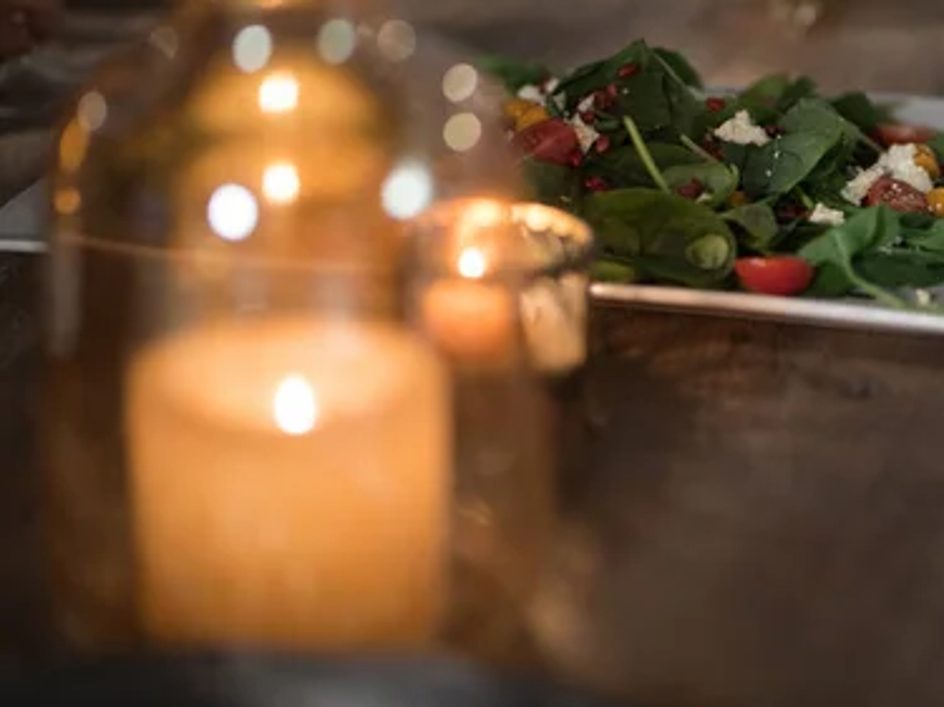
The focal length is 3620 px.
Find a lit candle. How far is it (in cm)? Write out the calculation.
Location: (290, 484)
Edge pixels: (232, 320), (351, 647)
Size in the image = √((351 − 232)² + (647 − 320)²) = 348 px
True size ≈ 11.9 cm
Depth = focal length × true size / size in the image = 3620 × 11.9 / 348 = 123.8 cm
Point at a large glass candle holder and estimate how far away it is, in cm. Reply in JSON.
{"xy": [265, 320], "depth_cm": 127.4}
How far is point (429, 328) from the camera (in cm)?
128.3
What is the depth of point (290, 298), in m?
1.27
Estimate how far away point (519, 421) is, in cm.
131.0
